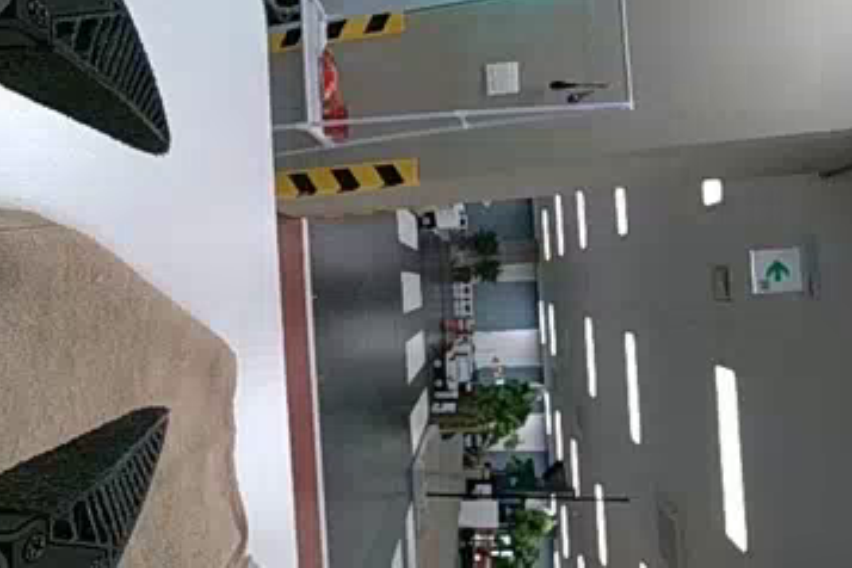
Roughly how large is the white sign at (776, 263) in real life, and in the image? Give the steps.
Physical size ≈ 22.3 cm
Edges: (775, 248), (778, 291)
Apparent size = √((778 − 775)² + (291 − 248)²) = 43 px
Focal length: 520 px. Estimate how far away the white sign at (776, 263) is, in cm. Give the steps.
Depth = focal length × physical size / apparent size = 520 × 22.3 / 43 = 269.7 cm
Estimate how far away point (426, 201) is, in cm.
268.9
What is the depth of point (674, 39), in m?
1.911
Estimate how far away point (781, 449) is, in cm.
303.1
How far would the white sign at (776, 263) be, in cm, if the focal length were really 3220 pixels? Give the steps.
Depth = focal length × physical size / apparent size = 3220 × 22.3 / 43 = 1669.9 cm
